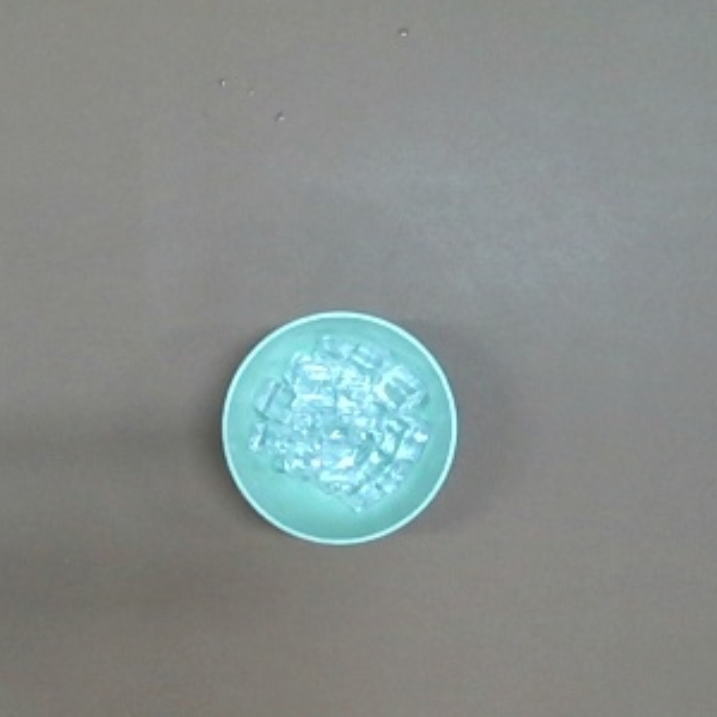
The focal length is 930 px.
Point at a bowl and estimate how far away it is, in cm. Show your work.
Position in the image: (290, 503)
Edge pixels: (223, 427), (457, 427)
Apparent size = 457 - 223 = 234 px
Physical size ≈ 13.7 cm
Depth = focal length · physical size / apparent size = 930 · 13.7 / 234 = 54.4 cm
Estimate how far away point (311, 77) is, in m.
0.56
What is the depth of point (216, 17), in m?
0.55
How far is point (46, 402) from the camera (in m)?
0.59
